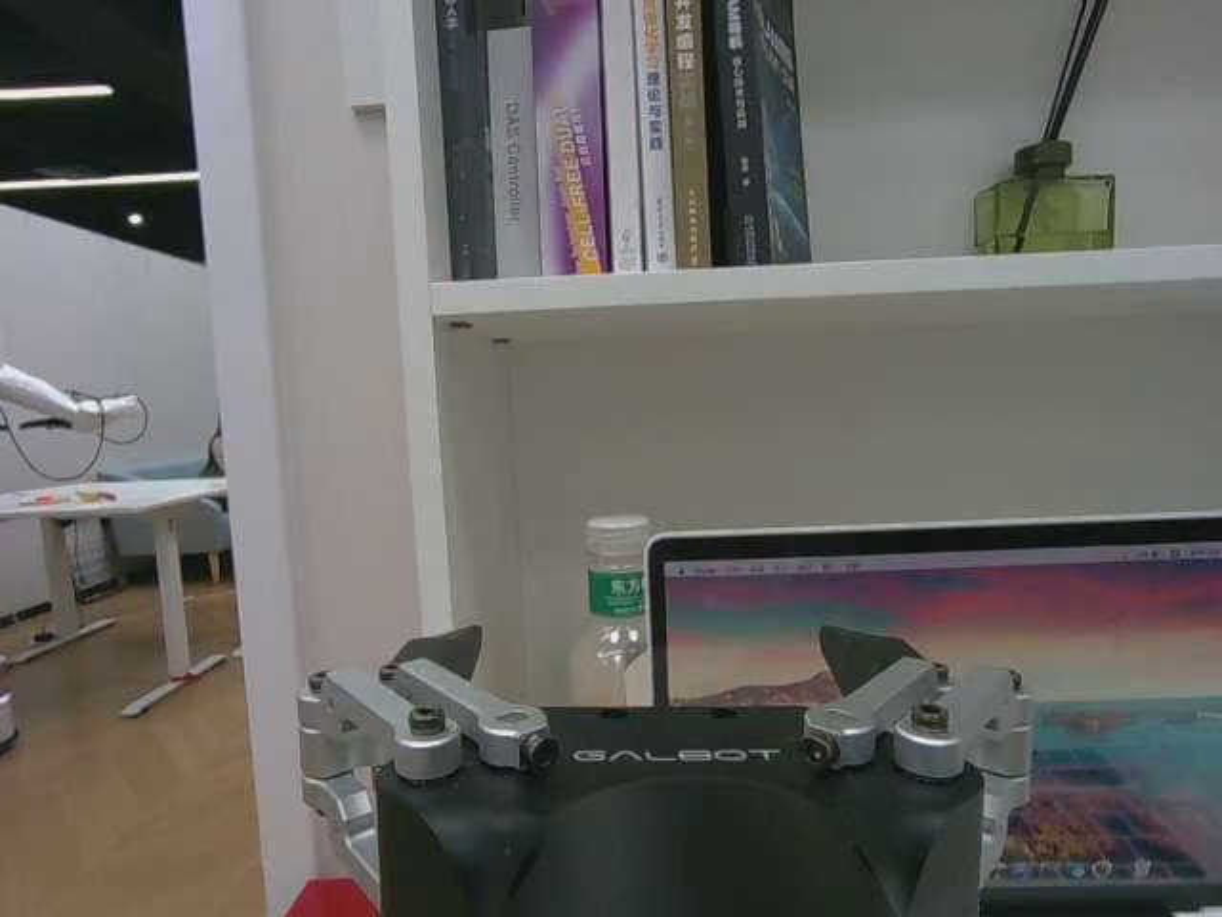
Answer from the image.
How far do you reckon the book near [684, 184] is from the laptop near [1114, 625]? 317 millimetres.
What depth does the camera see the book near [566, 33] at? 456 millimetres.
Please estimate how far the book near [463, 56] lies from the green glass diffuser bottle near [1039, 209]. 449 millimetres.
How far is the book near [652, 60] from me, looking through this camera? 441 millimetres.
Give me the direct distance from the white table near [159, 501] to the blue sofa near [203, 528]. 1941 millimetres.
